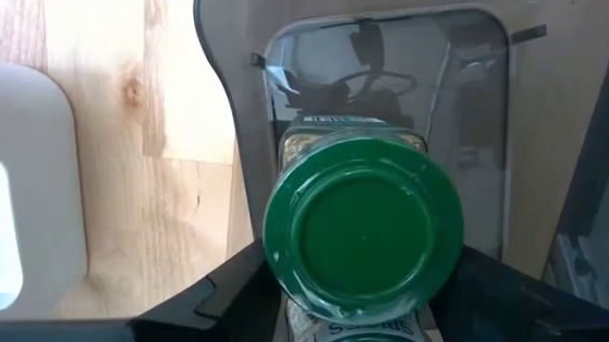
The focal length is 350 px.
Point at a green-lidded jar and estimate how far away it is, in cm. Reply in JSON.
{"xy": [362, 232], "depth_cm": 7.3}
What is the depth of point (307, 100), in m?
0.177
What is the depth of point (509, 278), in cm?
7.1
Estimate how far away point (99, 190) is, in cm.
18.5
